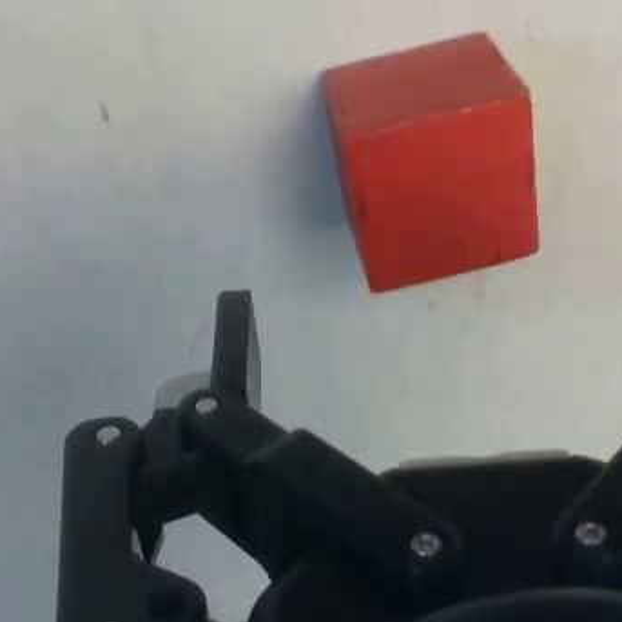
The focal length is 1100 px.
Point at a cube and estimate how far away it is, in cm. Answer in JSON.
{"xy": [430, 158], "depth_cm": 28.7}
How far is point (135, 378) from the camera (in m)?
0.380
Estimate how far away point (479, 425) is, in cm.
41.0
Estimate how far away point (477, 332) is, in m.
0.384
